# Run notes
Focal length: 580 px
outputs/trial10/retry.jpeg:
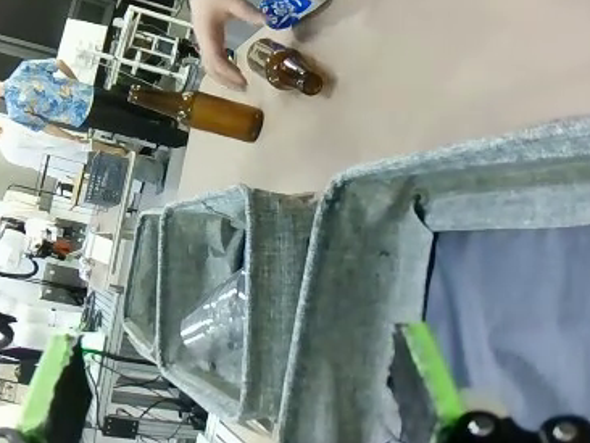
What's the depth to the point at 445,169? 14.0 inches.
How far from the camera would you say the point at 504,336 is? 14.0 inches.
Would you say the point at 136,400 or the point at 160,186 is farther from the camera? The point at 160,186.
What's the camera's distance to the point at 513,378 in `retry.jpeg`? 13.4 inches.
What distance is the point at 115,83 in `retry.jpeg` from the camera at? 196.4 inches.
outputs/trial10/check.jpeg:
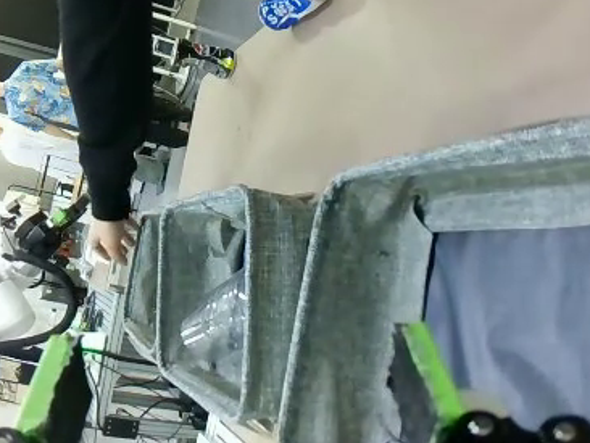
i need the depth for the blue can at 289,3 28.3 inches.
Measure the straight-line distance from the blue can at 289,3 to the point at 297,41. 2.4 inches.
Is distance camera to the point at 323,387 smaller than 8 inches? No.
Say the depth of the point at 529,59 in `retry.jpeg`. 14.8 inches.
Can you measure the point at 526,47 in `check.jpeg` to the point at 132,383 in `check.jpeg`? 104.1 inches.
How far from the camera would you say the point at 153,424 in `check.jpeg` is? 98.1 inches.
